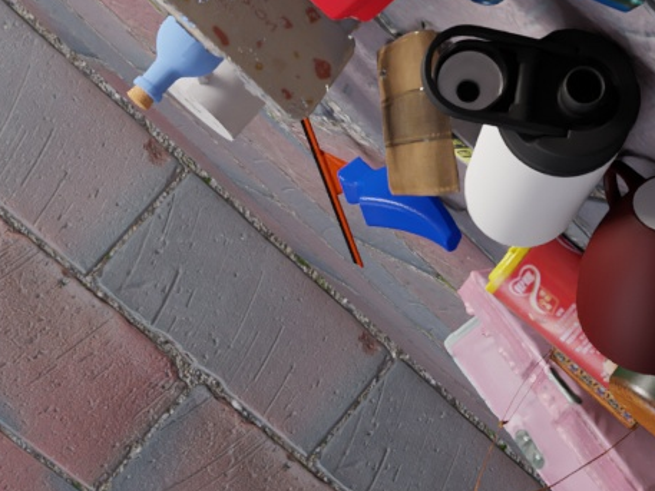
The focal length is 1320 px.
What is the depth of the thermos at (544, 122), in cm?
67.2
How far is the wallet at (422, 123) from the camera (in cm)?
81.2
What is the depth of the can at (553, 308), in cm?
95.3
